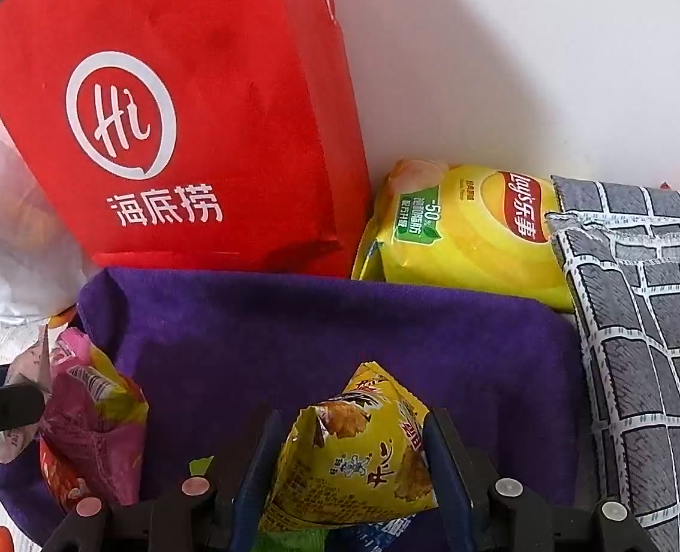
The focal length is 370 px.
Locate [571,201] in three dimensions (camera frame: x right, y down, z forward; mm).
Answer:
(149, -53, 204)

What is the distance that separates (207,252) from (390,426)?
0.174 metres

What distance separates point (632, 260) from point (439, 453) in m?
0.193

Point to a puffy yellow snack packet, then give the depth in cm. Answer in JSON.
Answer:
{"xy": [357, 454], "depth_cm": 9.6}

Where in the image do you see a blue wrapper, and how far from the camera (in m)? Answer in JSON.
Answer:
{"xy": [381, 532], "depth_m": 0.131}

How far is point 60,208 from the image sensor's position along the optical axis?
22.6cm

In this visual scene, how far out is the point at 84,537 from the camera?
48mm

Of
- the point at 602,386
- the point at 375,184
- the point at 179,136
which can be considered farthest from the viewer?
the point at 375,184

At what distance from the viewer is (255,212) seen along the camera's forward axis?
197mm

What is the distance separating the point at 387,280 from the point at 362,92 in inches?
5.54

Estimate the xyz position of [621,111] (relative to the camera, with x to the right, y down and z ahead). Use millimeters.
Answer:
(211, -136, 202)

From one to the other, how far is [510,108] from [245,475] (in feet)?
0.898

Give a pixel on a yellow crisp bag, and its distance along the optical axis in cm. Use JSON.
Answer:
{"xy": [471, 226], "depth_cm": 21.8}

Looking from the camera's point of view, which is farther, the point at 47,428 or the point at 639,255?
the point at 639,255

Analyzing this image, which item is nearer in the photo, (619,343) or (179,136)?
(619,343)

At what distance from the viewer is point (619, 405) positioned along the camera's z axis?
115 mm

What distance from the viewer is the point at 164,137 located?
0.169 meters

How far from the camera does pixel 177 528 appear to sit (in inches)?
2.21

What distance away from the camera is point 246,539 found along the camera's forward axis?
66 millimetres

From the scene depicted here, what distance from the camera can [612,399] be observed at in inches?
4.67
